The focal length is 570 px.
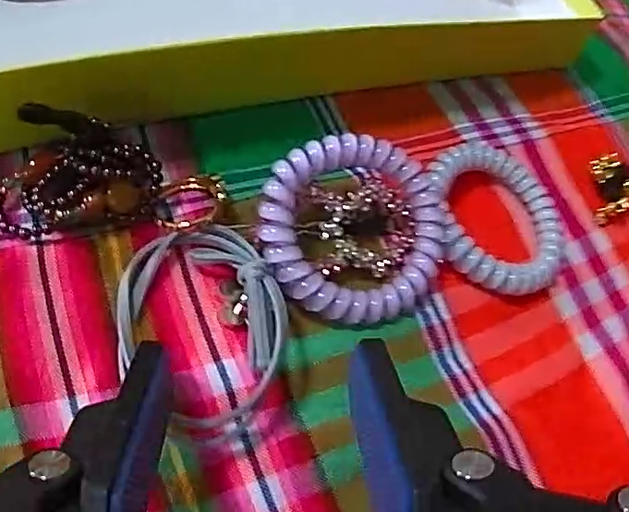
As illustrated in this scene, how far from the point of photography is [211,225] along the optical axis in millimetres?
148

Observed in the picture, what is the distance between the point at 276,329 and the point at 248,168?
5.5 centimetres

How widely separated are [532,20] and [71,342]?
7.61 inches

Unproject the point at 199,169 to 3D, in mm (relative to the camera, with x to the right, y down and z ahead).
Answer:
(-34, -25, 162)

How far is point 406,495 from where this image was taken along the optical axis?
0.257 feet

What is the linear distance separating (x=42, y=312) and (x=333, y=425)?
3.01 inches

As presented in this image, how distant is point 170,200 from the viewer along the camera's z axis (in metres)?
0.154

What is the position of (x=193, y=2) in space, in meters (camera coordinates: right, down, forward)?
(-0.045, -0.095, 0.196)

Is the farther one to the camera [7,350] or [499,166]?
[499,166]

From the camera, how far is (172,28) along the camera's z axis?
18.6 centimetres

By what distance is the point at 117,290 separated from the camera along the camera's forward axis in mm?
137

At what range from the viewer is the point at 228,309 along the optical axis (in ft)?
0.470

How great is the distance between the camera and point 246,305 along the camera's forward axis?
0.444ft

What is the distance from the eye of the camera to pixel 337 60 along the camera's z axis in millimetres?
172

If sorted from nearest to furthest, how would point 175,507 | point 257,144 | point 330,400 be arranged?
point 175,507, point 330,400, point 257,144

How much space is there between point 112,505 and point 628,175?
0.706 feet

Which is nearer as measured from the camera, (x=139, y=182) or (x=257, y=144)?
(x=139, y=182)

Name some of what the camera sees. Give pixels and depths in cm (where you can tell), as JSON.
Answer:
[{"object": "small gold-and-black ornament", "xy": [618, 189], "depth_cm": 20.2}, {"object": "dark beaded bracelet", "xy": [82, 189]}, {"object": "shallow yellow-green box", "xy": [230, 79], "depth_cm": 16.0}, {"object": "grey looped cord", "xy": [211, 305]}, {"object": "lilac spiral hair tie", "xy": [350, 240]}, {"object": "paler spiral hair tie", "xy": [493, 217]}]
